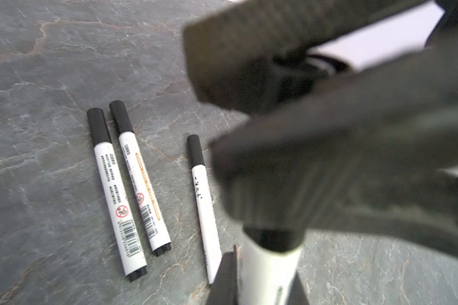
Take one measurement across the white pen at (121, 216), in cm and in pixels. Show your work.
Physical size: about 13.6 cm
Opposite edges: (94, 108), (137, 277)
Size in the image = sqrt((137 - 94)^2 + (277 - 108)^2) = 174 px
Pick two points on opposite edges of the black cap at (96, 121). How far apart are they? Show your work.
Physical size: about 3.2 cm
Opposite edges: (93, 108), (102, 142)
Size in the image = sqrt((102 - 93)^2 + (142 - 108)^2) = 35 px
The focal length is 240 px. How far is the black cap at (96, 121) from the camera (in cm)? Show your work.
Depth = focal length * physical size / size in the image = 240 * 3.2 / 35 = 21.9 cm
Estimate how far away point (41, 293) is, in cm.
14.5
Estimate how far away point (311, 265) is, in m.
0.268
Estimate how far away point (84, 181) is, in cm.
18.8
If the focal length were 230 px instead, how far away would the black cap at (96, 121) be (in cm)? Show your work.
Depth = focal length * physical size / size in the image = 230 * 3.2 / 35 = 21.0 cm
